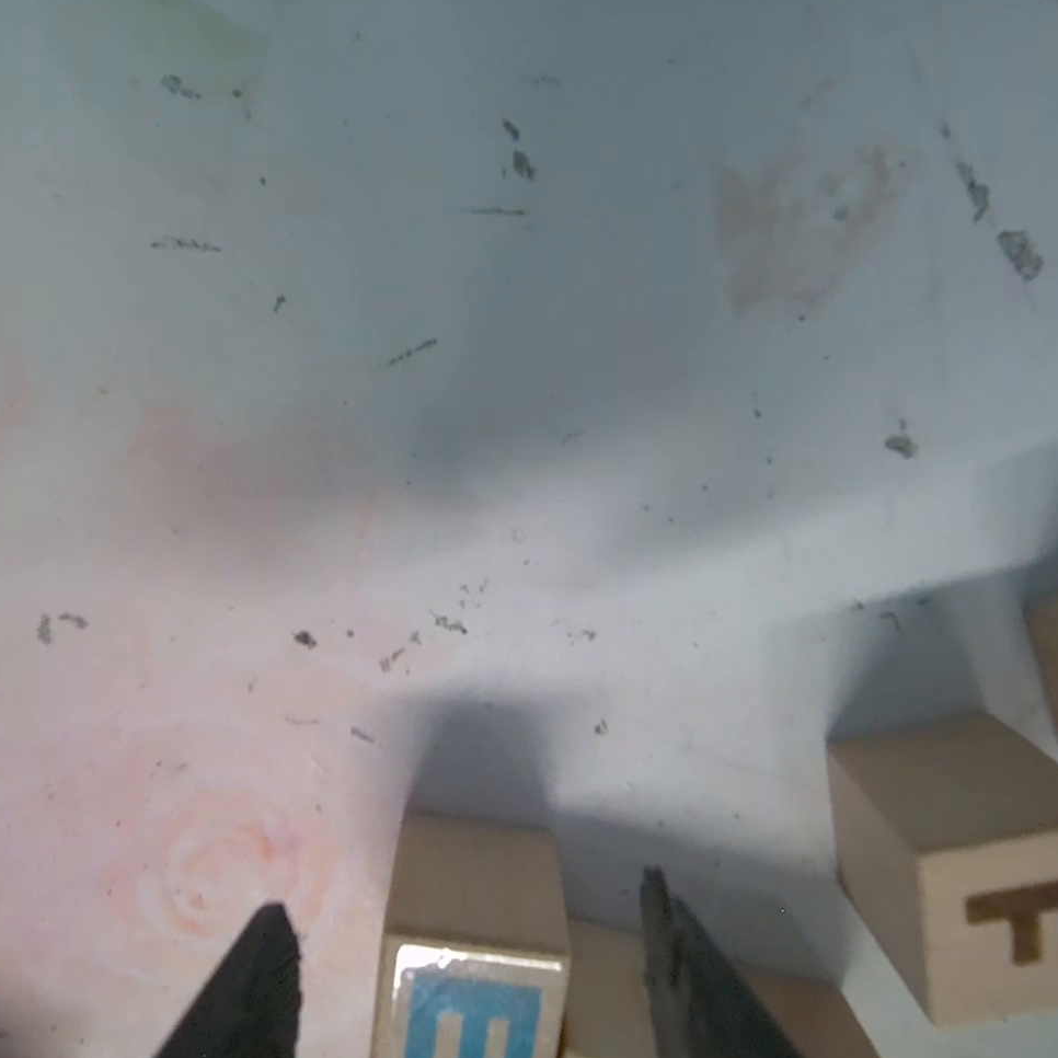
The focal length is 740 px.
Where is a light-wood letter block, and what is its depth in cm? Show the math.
Pixel: (475, 908)
Opposite edges: (381, 951), (568, 975)
Span in pixels = √((568 - 381)² + (975 - 951)²) = 189 px
True span ≈ 2.9 cm
Distance = focal length × true span / span in pixels = 740 × 2.9 / 189 = 11.4 cm
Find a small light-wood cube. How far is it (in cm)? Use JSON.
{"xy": [979, 839], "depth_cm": 10.9}
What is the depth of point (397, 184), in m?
0.120
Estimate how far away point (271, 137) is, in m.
0.119
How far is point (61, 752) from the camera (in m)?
0.142
